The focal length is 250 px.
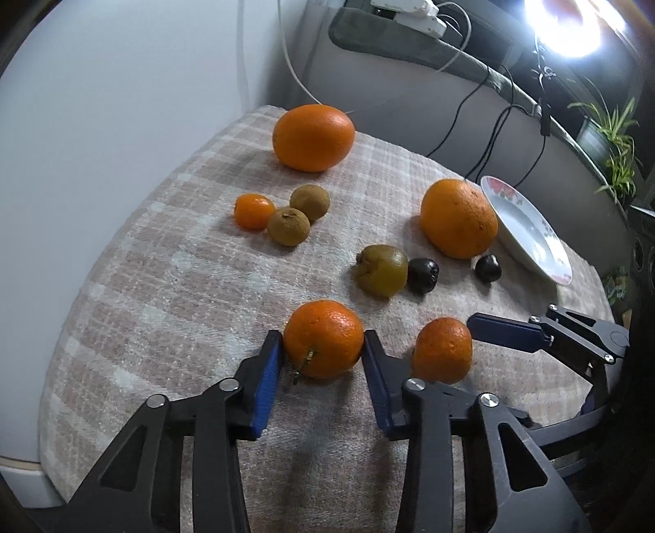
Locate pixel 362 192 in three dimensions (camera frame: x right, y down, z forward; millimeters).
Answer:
(36, -74, 222)

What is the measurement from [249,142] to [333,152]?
0.318ft

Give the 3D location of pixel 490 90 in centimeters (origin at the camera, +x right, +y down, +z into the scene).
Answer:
(30.4, -32.9, 28.9)

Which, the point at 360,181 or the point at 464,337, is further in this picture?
the point at 360,181

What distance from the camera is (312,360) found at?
0.103 metres

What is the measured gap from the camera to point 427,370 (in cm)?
11.4

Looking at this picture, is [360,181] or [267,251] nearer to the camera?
[267,251]

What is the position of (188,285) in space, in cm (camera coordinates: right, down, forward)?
(-7.6, 0.8, 12.8)

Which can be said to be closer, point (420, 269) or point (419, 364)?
point (419, 364)

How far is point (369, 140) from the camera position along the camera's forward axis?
0.298 m

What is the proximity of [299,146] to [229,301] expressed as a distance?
0.447 feet

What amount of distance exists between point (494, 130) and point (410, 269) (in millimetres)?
436

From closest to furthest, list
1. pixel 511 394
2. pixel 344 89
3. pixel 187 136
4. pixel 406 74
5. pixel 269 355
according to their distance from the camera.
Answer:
pixel 269 355, pixel 511 394, pixel 187 136, pixel 406 74, pixel 344 89

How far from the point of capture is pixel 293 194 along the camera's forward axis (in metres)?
0.174

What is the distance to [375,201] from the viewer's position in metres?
0.219

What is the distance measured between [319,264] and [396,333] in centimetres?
6.4

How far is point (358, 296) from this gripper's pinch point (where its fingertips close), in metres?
0.036

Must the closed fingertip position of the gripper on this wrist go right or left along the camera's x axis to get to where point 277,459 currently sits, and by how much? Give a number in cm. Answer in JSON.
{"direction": "left", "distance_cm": 2.0}

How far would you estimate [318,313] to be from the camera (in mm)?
107

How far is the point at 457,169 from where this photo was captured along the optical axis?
443 millimetres

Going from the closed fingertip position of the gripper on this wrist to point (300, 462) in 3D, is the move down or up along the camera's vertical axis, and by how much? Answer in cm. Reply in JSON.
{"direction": "down", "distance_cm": 5.1}

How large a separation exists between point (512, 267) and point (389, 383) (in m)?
0.241

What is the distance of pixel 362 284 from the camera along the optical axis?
0.152m

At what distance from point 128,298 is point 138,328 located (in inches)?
0.84

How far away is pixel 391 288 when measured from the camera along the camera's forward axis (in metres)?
0.147

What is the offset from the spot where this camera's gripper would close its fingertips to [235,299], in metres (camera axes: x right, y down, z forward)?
(-0.048, -0.020, 0.001)

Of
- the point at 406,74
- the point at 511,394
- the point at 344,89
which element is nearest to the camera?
the point at 511,394
